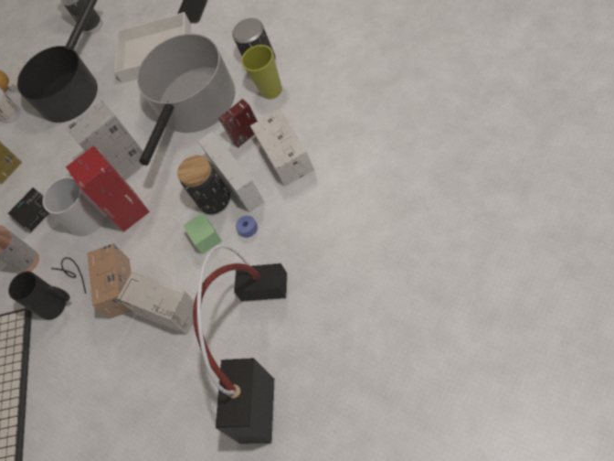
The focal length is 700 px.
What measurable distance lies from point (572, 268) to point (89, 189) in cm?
92.6

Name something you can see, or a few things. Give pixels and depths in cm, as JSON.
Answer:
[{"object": "pot", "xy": [181, 80], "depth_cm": 170.1}, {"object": "mug", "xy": [77, 215], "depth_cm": 148.7}, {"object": "bottle", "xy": [5, 246], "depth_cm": 145.3}]

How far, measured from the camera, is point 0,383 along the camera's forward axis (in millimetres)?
1409

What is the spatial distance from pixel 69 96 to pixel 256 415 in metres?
0.952

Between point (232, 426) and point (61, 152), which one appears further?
point (61, 152)

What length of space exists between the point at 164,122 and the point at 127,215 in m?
0.216

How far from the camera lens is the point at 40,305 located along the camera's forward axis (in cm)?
141.4

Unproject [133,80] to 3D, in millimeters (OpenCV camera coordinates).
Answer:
(-435, -377, 1747)

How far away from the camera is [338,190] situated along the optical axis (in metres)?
1.445

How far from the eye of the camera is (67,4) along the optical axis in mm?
1775

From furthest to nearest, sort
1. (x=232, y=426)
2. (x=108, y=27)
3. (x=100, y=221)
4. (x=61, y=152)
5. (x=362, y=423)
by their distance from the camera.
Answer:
1. (x=108, y=27)
2. (x=61, y=152)
3. (x=100, y=221)
4. (x=362, y=423)
5. (x=232, y=426)

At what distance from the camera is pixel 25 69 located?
1.734 meters

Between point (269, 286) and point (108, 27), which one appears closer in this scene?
point (269, 286)

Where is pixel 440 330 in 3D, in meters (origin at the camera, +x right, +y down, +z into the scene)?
(0.238, 0.178, 1.254)

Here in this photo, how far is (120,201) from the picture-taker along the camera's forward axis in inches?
57.52

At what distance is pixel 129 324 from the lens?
1417 millimetres

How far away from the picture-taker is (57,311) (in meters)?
1.456

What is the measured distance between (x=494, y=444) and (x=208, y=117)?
917 mm
